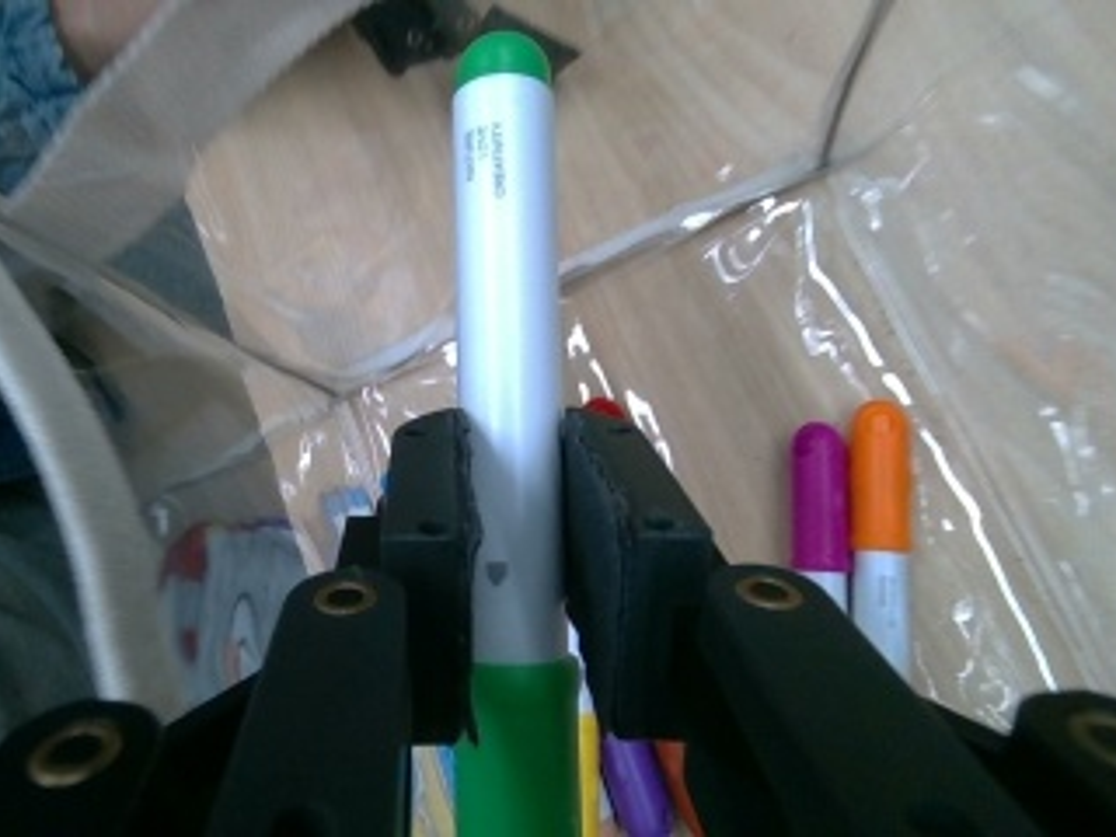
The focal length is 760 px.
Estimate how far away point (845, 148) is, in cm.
26.5
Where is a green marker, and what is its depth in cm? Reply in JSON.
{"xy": [507, 263], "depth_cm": 11.6}
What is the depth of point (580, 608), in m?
0.094
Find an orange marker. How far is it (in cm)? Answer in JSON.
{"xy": [877, 489], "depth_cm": 22.9}
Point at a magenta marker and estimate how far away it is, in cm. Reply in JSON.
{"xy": [824, 507], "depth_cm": 23.2}
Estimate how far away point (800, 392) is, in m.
0.255
